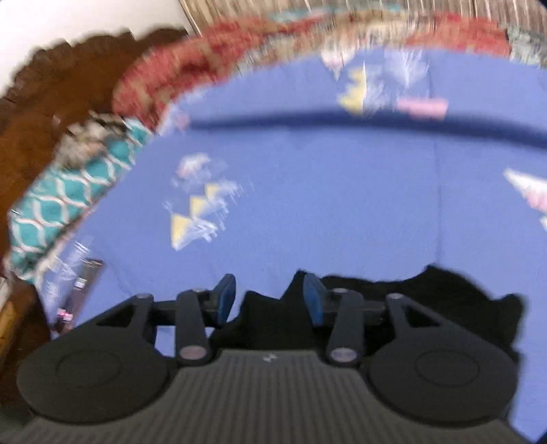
From the lens, the spot at (228, 140) is about 50.8 cm away.
How much farther the spot at (221, 4) is than the spot at (469, 111) from the camera: 74.9 cm.
The vector from the spot at (305, 222) to the spot at (215, 28) has a length of 108.2 cm.
Of the two, the spot at (305, 222) and the spot at (215, 28), the one nearest the camera is the spot at (305, 222).
For the spot at (474, 153) versus the spot at (322, 2), closer to the camera is the spot at (474, 153).
